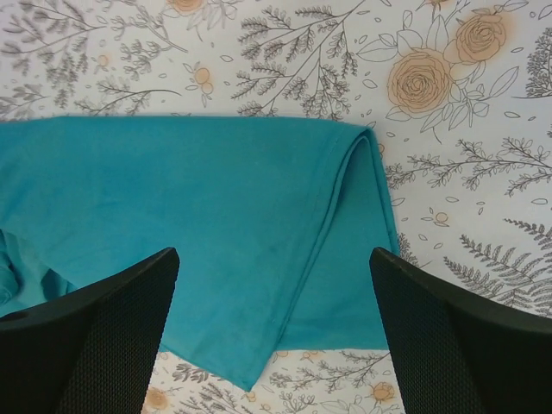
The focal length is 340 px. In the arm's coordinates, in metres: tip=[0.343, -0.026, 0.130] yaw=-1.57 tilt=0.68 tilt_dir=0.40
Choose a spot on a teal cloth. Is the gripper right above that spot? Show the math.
Teal cloth: at (271, 207)
Spot straight below the gripper: (320, 199)
Error right in the image ≈ -0.040 m
Error up in the image ≈ -0.009 m
Image right, in the arm's axes = (cos(yaw), sin(yaw)) = (cos(-1.57), sin(-1.57)) = (0.001, -1.000)
Image up, in the arm's axes = (-sin(yaw), cos(yaw)) = (1.000, 0.001)
Move = error right · image right + error up · image up = -0.040 · (0.001, -1.000) + (-0.009) · (1.000, 0.001) = (-0.009, 0.040) m
Goal = tip + move = (0.343, -0.026) + (-0.009, 0.040) = (0.334, 0.014) m
Distance to move = √((-0.009)² + 0.040²) = 0.041 m
Lined up (within 0.02 m)? 0.041 ≥ 0.02, so no
